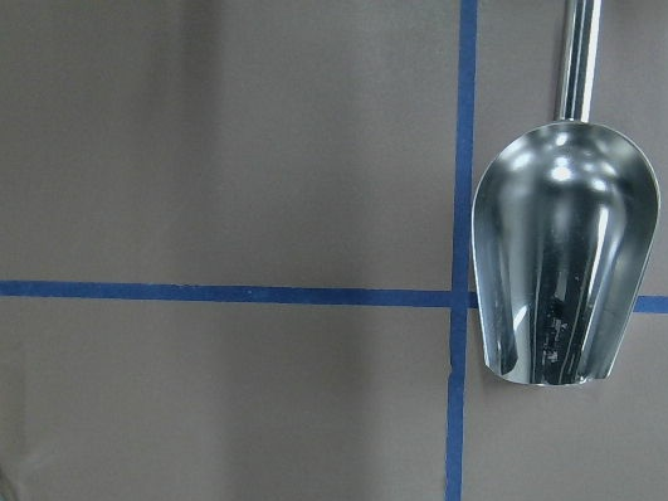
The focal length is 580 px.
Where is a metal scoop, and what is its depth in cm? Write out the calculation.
Location: (564, 252)
Edges: (484, 175), (658, 213)
Apparent size = sqrt((658 - 484)^2 + (213 - 175)^2) = 178 px
Actual size ≈ 9.4 cm
Distance from the camera = focal length * actual size / apparent size = 580 * 9.4 / 178 = 30.6 cm
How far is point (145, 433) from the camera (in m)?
0.360
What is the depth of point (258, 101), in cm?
35.4
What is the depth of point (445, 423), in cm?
35.2
